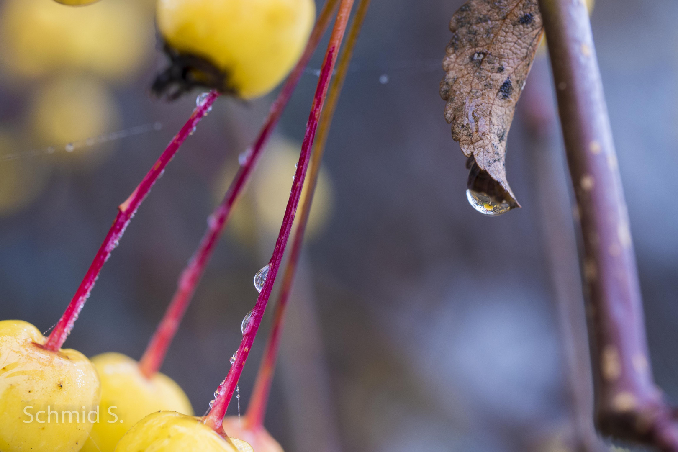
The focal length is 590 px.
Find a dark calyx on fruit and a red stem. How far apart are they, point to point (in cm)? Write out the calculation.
Dark calyx on fruit: at (187, 75), depth ~ 5.2 cm
Red stem: at (121, 225), depth ~ 4.4 cm
Offset across the image ~ 1.3 cm
Depth offset = 5.2 - 4.4 = 0.8 cm
Total distance = sqrt(offset across the image**2 + depth offset**2) = sqrt(1.3**2 + 0.8**2) = 1.5 cm
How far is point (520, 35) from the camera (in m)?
0.040
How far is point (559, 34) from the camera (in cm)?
3.2
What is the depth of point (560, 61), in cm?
3.2
